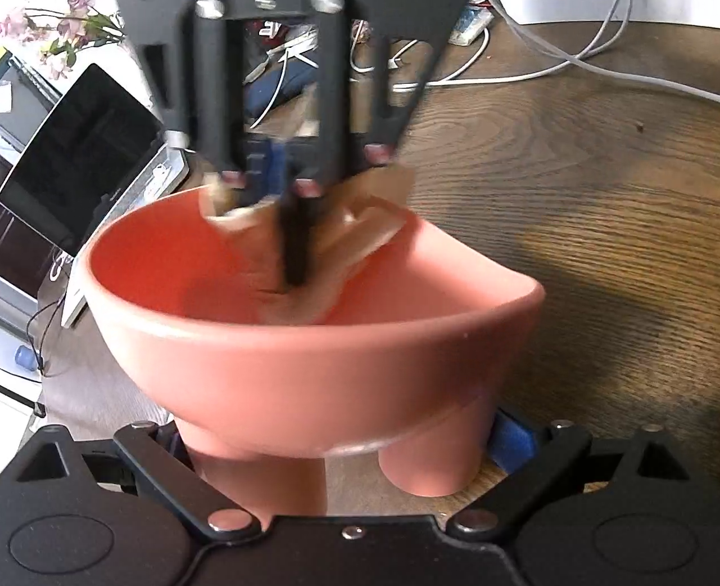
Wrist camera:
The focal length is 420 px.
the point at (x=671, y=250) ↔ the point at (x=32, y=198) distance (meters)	0.911
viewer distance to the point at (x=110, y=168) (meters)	0.680
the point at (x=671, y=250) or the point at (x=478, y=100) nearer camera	point at (x=671, y=250)
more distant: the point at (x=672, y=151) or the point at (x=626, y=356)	point at (x=672, y=151)
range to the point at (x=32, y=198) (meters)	0.615
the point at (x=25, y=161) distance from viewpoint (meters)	0.566
